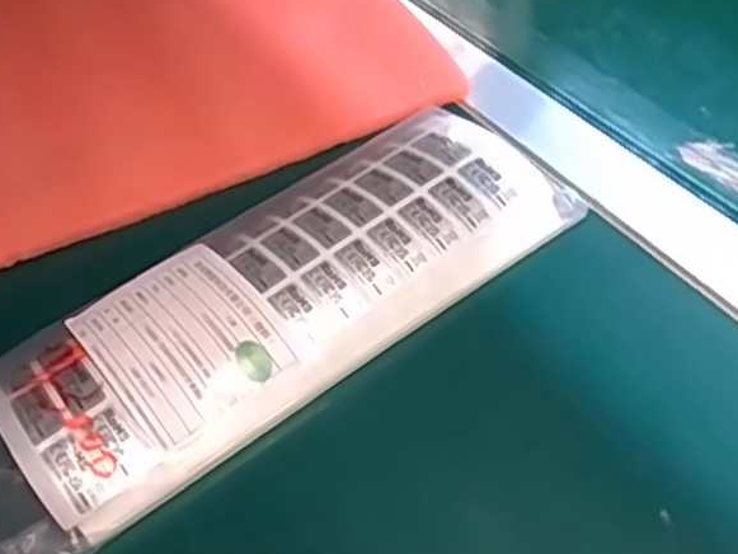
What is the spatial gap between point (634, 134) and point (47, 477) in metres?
0.334

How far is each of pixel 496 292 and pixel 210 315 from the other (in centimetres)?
13.4

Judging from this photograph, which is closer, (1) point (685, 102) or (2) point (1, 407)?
(2) point (1, 407)

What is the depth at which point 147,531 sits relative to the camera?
13.63 inches

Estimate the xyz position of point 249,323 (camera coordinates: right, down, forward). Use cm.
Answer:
(-5.2, 2.0, 36.6)

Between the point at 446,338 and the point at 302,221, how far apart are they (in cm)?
8.9

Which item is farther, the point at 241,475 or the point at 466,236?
the point at 466,236

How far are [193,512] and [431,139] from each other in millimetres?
217

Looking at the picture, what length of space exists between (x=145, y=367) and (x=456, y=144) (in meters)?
0.191

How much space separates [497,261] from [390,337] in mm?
65

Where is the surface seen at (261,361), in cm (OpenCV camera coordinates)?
(-4.6, 3.6, 36.1)

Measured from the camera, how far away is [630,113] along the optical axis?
1.540ft

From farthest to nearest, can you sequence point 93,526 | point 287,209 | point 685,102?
point 685,102
point 287,209
point 93,526

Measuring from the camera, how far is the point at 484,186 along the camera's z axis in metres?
0.413

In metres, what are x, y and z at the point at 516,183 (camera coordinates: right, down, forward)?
(0.070, -0.045, 0.416)

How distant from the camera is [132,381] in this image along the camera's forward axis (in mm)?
352

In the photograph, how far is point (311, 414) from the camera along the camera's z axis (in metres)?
0.374

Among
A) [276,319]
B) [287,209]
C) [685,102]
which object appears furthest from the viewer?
[685,102]

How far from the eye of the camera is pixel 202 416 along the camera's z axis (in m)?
0.351

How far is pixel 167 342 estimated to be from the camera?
365 millimetres

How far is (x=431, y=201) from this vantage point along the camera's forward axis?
1.337 feet

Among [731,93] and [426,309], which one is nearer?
[426,309]

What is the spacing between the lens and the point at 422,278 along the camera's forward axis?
1.276 feet
